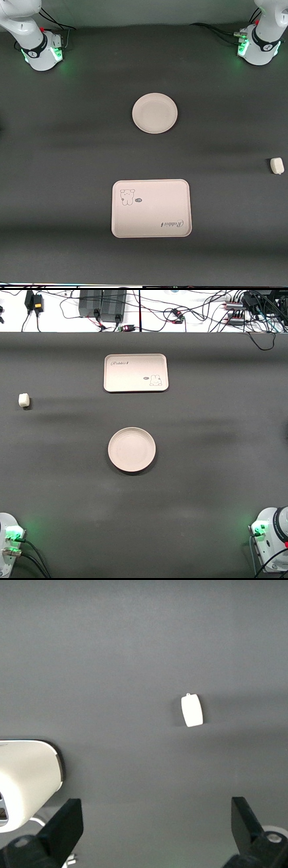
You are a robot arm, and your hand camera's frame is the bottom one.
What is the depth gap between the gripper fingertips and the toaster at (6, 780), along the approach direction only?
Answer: 26.6 cm
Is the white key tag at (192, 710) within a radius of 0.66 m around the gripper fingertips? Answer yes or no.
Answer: yes
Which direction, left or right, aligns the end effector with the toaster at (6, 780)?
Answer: left
